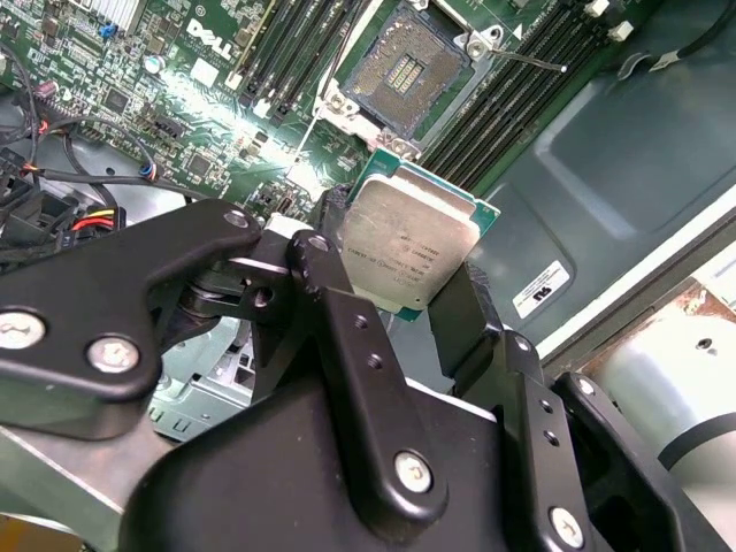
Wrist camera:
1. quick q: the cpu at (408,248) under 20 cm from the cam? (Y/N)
Y.
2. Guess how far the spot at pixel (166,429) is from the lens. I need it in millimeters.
Estimated at 310 mm.
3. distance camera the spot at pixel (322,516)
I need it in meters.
That's 0.06 m.
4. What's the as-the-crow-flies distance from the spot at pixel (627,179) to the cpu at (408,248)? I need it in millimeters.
I'd say 127 mm.
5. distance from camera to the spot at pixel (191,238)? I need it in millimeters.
It's about 93 mm away.
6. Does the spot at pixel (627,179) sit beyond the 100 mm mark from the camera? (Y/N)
Y.
